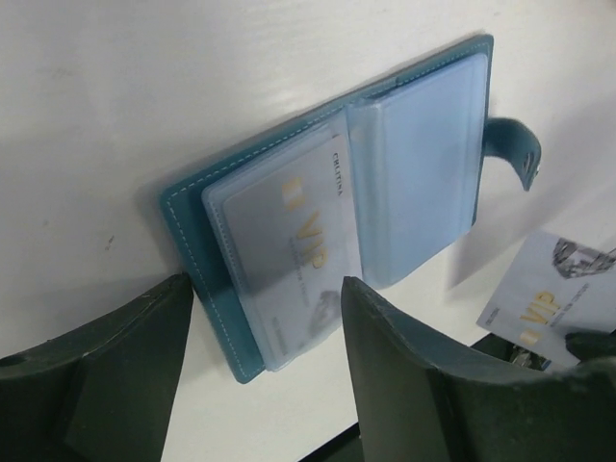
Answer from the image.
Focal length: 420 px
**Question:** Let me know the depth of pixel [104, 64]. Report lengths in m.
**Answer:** 0.105 meters.

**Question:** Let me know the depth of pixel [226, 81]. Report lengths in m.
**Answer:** 0.127 meters.

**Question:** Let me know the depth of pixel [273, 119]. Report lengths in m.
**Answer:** 0.143 meters.

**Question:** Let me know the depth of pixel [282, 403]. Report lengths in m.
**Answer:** 0.223 meters.

